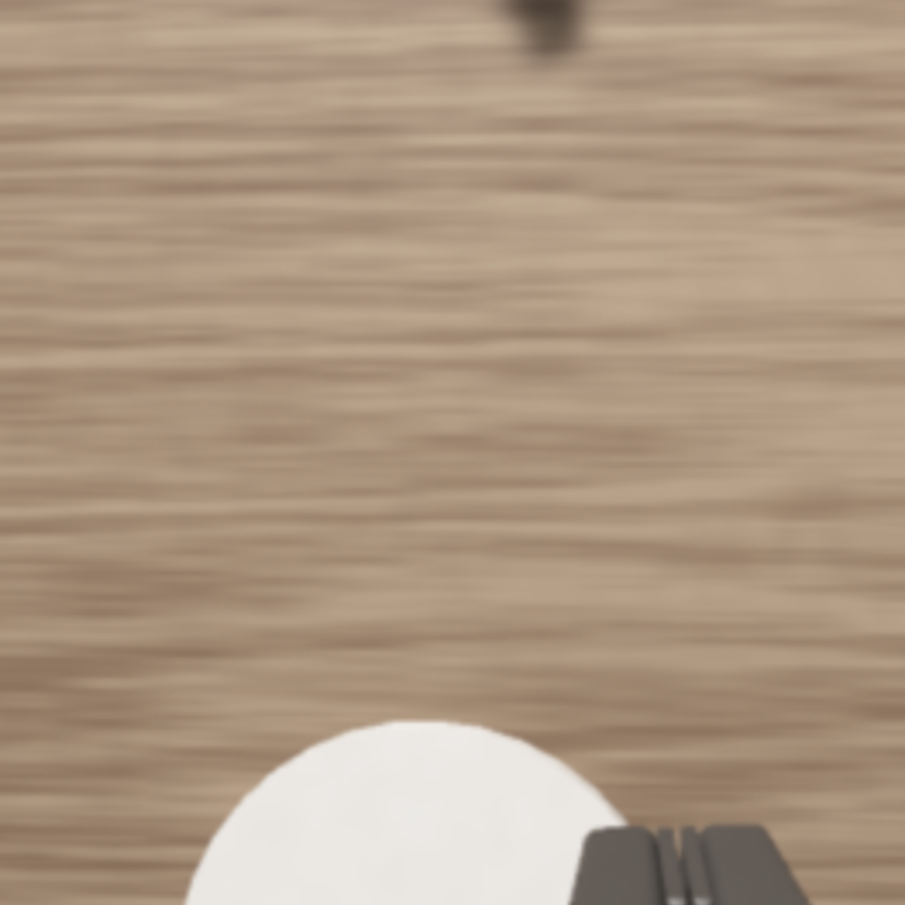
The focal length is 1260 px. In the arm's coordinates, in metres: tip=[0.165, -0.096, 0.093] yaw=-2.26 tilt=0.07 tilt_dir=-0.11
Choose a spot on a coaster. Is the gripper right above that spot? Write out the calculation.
Coaster: pixel (380, 903)
Spot straight below the gripper: (659, 686)
Offset right in the image ≈ -0.053 m
Offset up in the image ≈ -0.038 m
Image right, in the arm's axes = (cos(yaw), sin(yaw)) = (cos(-2.26), sin(-2.26)) = (-0.636, -0.772)
Image up, in the arm's axes = (-sin(yaw), cos(yaw)) = (0.772, -0.636)
Move = offset right * image right + offset up * image up = -0.053 * (-0.636, -0.772) + (-0.038) * (0.772, -0.636) = (0.004, 0.065) m
New position = tip + move = (0.165, -0.096) + (0.004, 0.065) = (0.169, -0.031) m
Length of the move = sqrt(0.004^2 + 0.065^2) = 0.065 m
Lined up (within 0.02 m)? 0.065 >= 0.02, so no
